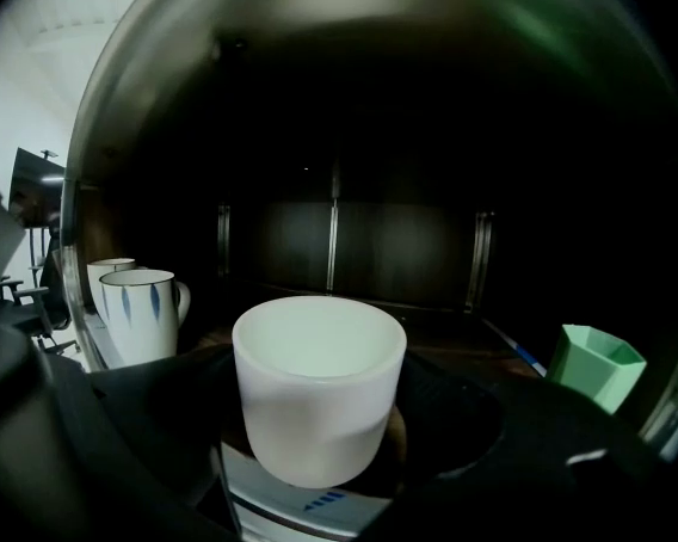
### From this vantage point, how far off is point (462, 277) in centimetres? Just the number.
39.5

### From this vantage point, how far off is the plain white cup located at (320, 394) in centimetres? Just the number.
4.8

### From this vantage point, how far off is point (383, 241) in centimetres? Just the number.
41.9

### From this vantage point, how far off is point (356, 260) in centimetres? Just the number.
43.7

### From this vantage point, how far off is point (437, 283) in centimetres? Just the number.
40.8

